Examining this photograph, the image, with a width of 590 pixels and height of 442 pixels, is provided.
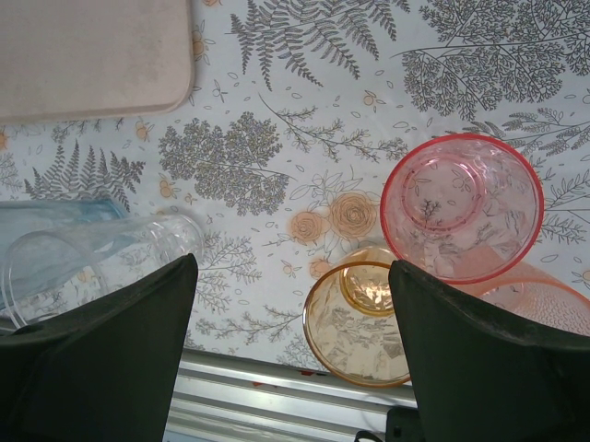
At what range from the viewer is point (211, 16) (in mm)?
305

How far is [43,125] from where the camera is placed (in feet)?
1.220

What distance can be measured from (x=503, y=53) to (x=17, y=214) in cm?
37.0

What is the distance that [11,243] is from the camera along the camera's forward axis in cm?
24.1

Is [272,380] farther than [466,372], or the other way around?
[272,380]

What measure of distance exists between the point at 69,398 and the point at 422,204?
26.5 cm

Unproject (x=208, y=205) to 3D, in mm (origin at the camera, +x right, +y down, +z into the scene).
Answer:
(-82, -13, 338)

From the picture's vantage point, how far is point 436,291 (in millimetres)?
105

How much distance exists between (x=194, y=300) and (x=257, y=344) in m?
0.076

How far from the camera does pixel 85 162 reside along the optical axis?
14.42 inches

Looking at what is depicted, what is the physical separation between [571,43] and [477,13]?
0.213 feet

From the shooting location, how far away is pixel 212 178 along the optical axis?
331mm

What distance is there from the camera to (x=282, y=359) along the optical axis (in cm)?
34.7

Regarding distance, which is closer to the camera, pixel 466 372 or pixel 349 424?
pixel 466 372

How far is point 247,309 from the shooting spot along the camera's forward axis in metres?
0.347

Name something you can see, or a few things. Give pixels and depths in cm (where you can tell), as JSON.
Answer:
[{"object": "amber glass", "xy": [355, 322]}, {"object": "desk", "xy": [304, 138], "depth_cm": 30.3}]

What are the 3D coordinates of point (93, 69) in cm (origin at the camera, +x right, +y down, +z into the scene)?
(-19.3, -14.3, 34.1)
